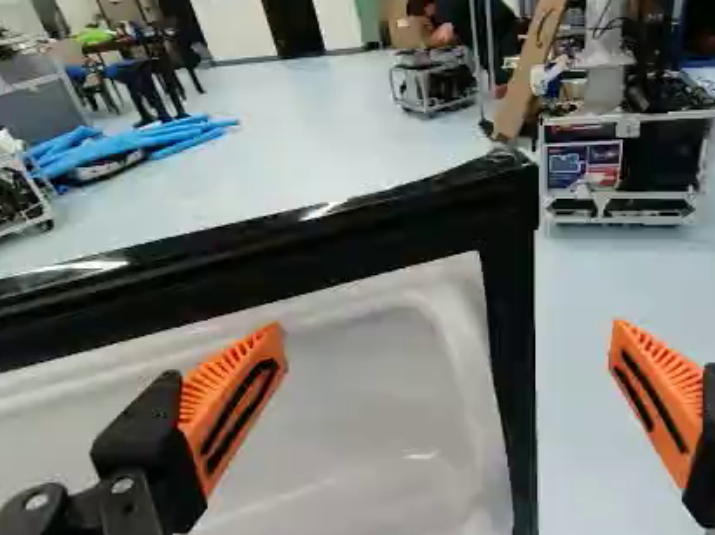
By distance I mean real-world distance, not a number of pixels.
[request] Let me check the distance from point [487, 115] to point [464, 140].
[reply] Somewhere around 0.29 m.
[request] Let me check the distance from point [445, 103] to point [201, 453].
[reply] Somewhere around 3.23 m.
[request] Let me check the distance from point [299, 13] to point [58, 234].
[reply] Somewhere around 5.32 m.
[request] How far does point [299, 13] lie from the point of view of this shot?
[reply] 6.40 m from the camera.
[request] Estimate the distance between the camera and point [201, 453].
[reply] Point [201, 453] sits about 0.14 m away.
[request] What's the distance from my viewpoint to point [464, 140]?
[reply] 2.52 m, roughly.
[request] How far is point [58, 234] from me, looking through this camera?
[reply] The depth is 2.62 m.
